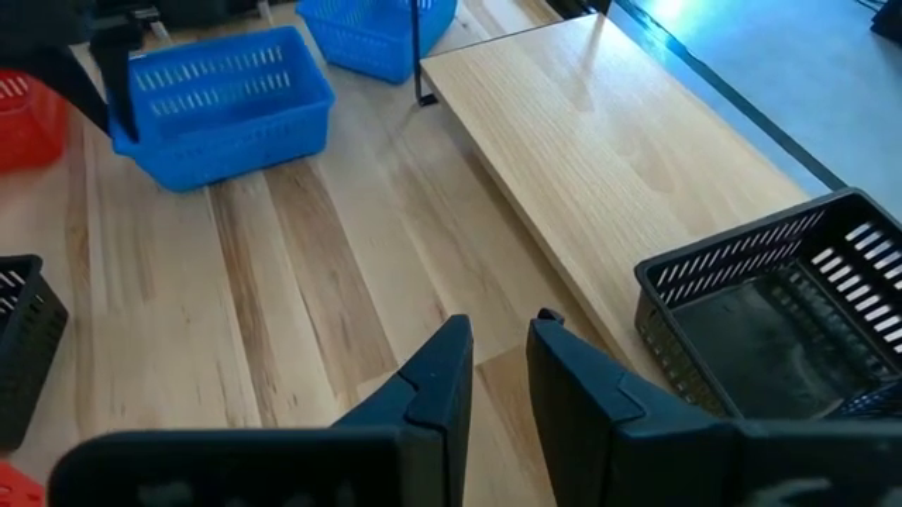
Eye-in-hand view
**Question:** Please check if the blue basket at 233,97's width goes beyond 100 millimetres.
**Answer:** Yep

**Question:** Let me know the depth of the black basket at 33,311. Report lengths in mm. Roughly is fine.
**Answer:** About 265 millimetres

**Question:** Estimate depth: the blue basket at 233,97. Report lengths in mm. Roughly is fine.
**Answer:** About 423 millimetres

